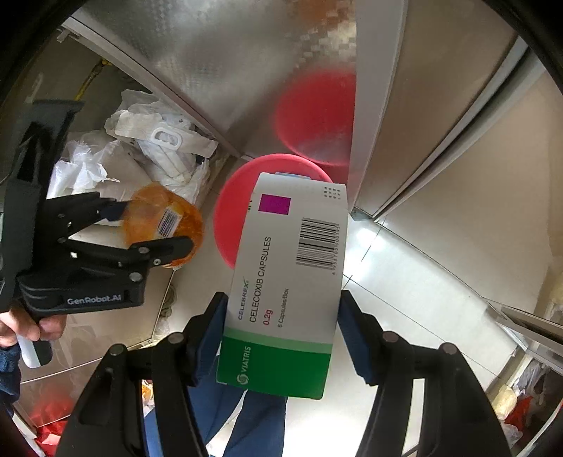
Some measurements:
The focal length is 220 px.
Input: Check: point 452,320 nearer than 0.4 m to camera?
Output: No.
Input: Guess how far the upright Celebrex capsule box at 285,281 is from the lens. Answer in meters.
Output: 0.103
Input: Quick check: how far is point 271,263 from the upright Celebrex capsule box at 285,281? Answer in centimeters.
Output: 1.1
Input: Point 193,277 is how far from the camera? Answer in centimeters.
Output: 65.7
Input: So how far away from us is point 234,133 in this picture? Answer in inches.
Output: 14.2
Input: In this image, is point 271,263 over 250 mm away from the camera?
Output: No.
